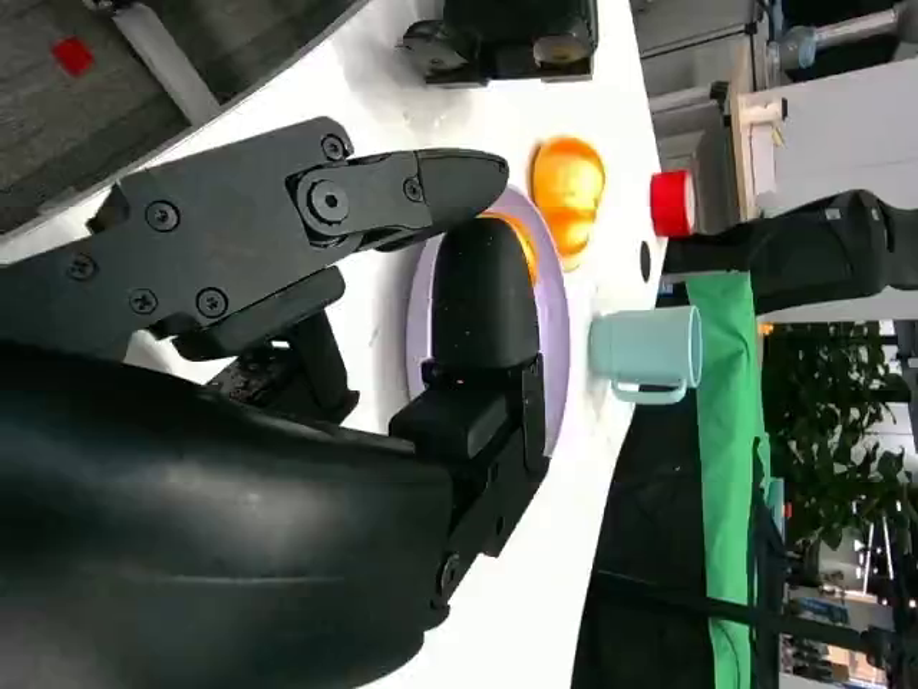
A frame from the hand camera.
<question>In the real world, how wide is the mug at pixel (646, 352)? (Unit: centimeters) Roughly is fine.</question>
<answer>11 centimeters.</answer>
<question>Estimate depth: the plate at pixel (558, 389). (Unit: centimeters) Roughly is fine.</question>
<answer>41 centimeters.</answer>
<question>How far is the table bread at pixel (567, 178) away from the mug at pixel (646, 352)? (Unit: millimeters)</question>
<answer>188 millimeters.</answer>
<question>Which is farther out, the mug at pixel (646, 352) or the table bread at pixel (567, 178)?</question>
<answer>The mug.</answer>
